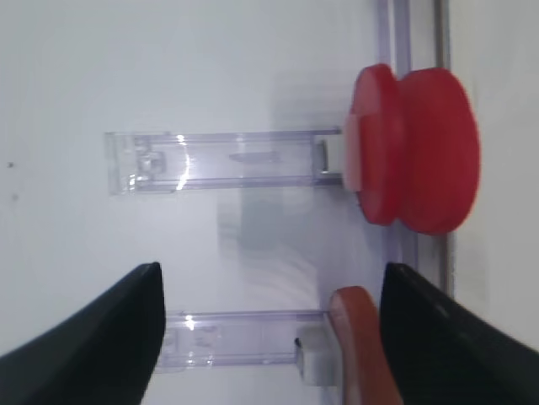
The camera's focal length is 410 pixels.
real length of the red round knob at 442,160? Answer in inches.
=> around 3.0 in
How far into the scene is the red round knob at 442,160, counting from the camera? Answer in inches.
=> around 7.0 in
